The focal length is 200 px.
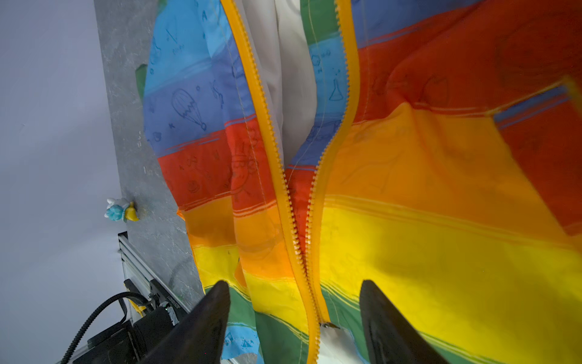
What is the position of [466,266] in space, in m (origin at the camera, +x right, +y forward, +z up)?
(0.082, 0.096, -0.040)

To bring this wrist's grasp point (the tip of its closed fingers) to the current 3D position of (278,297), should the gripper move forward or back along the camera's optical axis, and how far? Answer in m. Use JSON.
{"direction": "forward", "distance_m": 0.049}

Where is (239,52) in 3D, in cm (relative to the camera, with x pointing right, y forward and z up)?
(-3.2, 12.1, 6.8)

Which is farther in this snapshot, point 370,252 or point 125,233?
point 125,233

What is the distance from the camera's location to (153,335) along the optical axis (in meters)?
0.378

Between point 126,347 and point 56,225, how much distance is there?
1.129ft

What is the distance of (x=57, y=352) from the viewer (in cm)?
55.3

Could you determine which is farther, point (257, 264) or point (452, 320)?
point (257, 264)

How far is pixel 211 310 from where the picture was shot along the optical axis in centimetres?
7.8

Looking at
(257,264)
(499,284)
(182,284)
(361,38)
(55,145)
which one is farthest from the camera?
(55,145)

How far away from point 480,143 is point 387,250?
6.5 centimetres

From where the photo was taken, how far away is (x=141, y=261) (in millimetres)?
516

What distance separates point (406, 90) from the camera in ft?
0.373

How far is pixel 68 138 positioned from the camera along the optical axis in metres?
0.455

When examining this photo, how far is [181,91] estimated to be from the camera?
0.169 m

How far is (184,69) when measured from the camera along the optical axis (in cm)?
16.2

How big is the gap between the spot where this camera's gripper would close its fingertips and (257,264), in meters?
0.058

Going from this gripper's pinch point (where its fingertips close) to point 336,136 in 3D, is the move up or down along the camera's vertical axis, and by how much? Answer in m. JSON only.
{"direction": "up", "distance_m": 0.074}

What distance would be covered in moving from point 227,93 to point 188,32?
0.200 ft

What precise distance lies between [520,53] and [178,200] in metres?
0.258

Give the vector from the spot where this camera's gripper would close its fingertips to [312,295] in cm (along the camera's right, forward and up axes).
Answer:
(1.4, 4.0, -2.3)

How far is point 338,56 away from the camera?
13.6 centimetres

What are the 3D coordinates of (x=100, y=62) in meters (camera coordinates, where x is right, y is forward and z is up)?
(-0.439, 0.462, 0.239)

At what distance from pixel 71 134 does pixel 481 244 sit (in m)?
0.699

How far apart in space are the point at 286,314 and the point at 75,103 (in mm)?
615

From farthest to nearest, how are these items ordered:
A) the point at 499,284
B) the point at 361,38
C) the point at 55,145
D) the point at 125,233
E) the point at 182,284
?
the point at 125,233 > the point at 55,145 > the point at 182,284 > the point at 361,38 > the point at 499,284

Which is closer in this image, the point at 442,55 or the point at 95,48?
the point at 442,55
